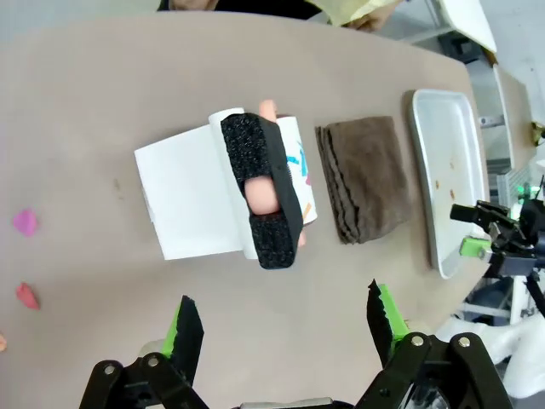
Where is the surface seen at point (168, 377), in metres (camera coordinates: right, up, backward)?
(-0.036, -0.051, -0.087)

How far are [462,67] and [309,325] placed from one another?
2.568ft

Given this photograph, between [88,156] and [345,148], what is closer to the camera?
[88,156]

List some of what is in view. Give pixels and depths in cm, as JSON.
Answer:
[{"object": "white stand", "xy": [192, 205], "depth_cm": 24.3}]

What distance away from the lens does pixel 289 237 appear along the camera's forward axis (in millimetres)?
154

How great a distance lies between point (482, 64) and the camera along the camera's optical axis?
2608 millimetres

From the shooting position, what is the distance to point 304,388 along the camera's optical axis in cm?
37.1

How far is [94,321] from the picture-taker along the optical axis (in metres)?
0.230

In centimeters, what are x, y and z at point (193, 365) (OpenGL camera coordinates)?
(-3.6, -6.1, -11.6)

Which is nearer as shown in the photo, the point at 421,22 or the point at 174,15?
the point at 174,15

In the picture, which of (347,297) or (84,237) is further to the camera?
(347,297)

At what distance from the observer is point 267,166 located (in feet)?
0.482

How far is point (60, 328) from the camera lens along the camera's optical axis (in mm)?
212

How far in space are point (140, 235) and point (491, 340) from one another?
2.834 ft

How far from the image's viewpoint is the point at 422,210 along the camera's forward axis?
1.691ft

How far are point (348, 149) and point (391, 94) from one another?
0.557 ft

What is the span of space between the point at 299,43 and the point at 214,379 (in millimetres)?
414

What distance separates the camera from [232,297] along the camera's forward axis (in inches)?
12.16
